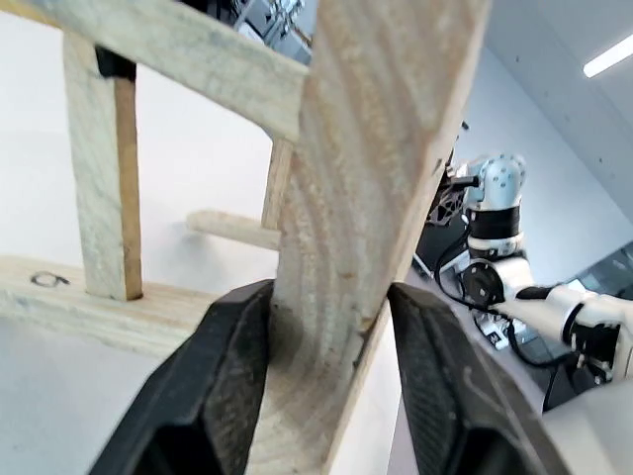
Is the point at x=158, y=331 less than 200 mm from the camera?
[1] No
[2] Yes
[2] Yes
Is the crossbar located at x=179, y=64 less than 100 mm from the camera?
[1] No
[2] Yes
[2] Yes
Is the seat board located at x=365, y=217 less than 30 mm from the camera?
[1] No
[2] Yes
[1] No
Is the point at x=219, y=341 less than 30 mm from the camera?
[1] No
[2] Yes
[1] No
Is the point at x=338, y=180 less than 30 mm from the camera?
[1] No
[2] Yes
[1] No
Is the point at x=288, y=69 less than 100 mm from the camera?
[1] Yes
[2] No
[1] Yes
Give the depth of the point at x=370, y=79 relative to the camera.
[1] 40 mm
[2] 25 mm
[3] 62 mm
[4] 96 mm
[3] 62 mm
